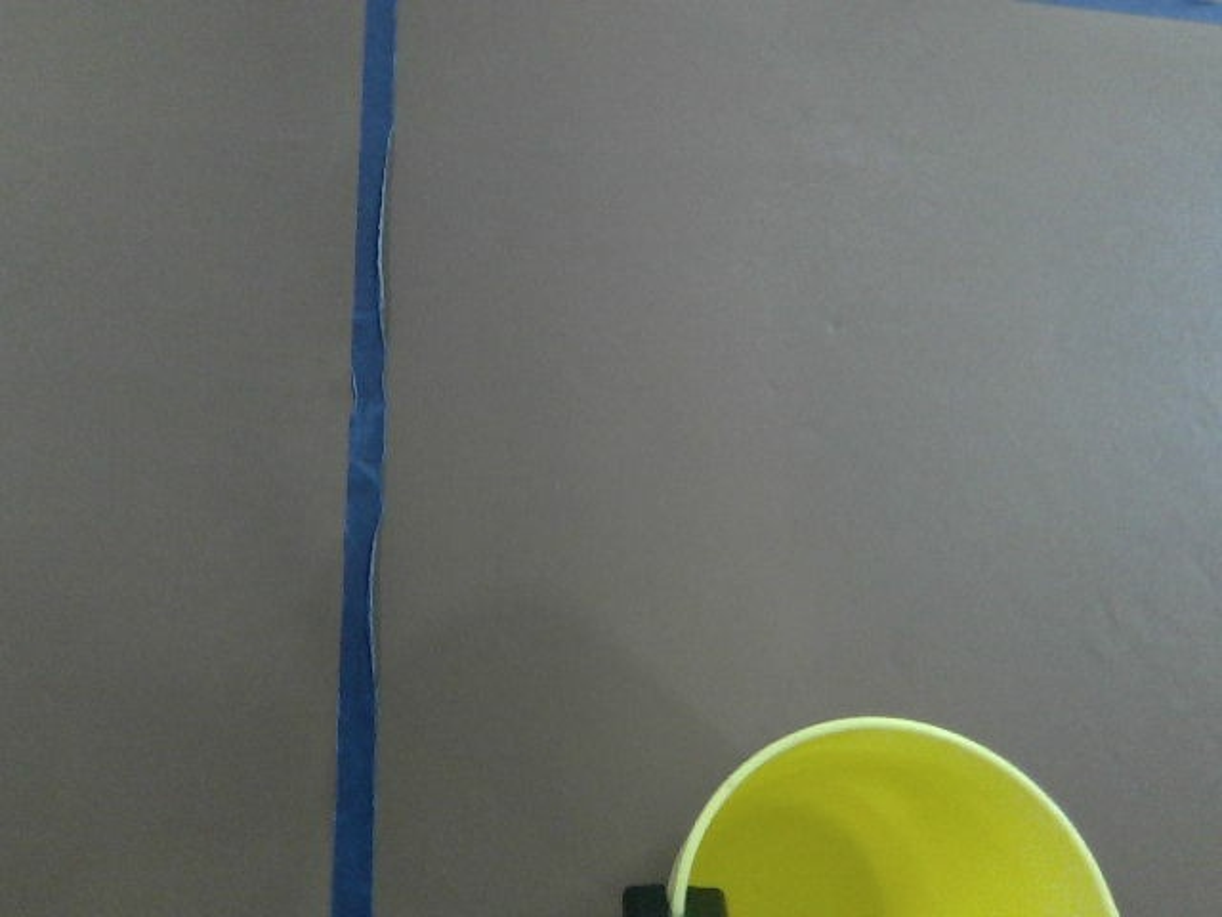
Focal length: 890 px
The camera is 24.4 cm above the table.
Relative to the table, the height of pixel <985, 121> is 0.0 cm.
